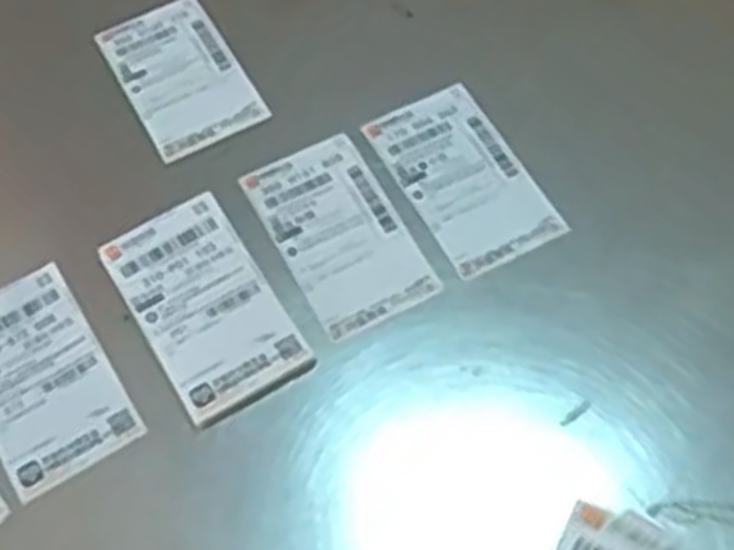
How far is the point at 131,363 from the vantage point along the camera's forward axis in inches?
23.72

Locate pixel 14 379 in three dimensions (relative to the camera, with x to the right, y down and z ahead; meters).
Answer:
(-0.201, 0.059, 0.603)

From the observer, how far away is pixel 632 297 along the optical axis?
2.053 ft

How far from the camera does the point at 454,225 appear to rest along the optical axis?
2.114ft

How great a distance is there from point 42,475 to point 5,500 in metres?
0.023

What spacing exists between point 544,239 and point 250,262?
0.581ft

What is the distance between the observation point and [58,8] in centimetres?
73.6

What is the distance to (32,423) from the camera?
0.588 metres

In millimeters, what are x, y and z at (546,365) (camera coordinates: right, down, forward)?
(101, 51, 606)

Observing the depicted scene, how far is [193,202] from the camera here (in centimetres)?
63.9

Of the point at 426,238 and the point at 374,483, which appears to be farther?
the point at 426,238

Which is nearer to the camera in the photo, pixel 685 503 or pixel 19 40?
pixel 685 503

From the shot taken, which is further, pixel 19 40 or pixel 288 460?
pixel 19 40

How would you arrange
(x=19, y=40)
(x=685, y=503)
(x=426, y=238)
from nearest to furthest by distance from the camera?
(x=685, y=503) → (x=426, y=238) → (x=19, y=40)

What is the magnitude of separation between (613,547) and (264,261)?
13.15 inches

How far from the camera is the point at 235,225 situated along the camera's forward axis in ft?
2.100

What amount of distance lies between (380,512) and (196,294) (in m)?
0.163

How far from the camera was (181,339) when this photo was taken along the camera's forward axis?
603 millimetres

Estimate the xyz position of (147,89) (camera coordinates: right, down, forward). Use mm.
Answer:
(-146, -123, 697)

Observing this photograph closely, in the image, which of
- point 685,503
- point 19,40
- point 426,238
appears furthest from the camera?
point 19,40

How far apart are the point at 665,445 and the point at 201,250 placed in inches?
11.20

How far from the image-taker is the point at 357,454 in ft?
1.912

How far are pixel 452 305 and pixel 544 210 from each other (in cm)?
8.6
